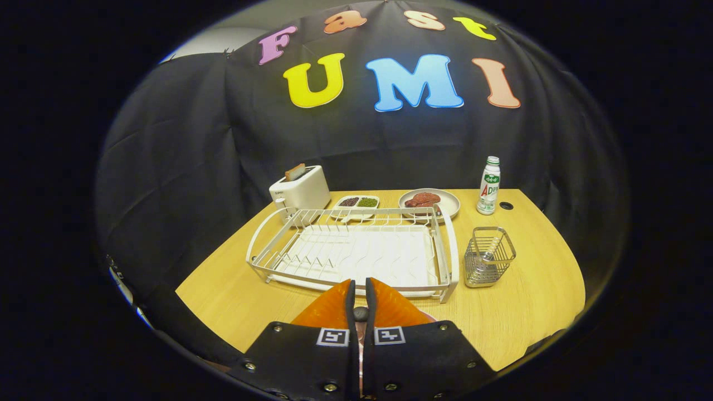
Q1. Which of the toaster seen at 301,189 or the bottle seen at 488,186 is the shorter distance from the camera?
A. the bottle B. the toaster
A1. A

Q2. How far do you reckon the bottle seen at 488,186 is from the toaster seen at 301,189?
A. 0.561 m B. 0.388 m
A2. A

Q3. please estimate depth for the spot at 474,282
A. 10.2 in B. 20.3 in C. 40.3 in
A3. A

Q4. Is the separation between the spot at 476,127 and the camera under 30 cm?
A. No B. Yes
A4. A

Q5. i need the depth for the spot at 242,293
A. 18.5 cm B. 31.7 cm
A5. B

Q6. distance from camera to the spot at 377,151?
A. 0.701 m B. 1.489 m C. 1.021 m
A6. A

